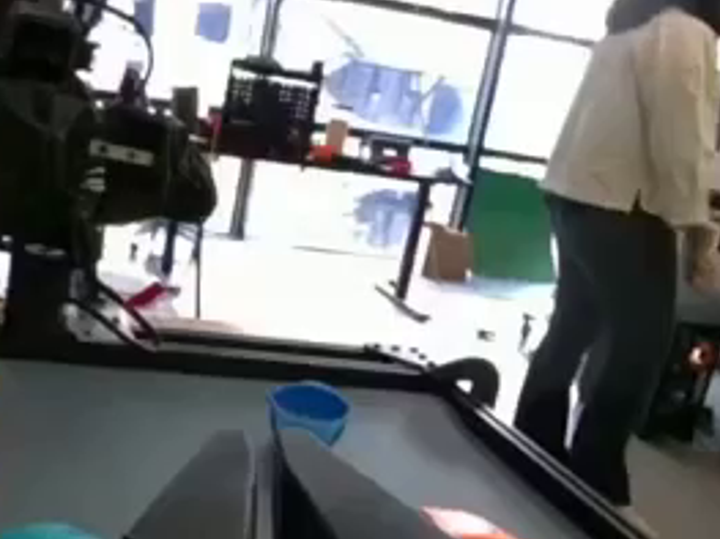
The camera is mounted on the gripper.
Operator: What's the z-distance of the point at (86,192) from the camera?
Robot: 2.3 ft
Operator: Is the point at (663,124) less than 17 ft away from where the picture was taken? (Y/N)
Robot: Y
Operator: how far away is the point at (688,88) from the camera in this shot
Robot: 7.4 ft
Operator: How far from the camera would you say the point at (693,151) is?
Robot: 7.5 ft
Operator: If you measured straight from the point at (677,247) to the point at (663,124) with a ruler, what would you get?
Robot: 1.0 ft
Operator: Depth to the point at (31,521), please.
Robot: 1.6 ft
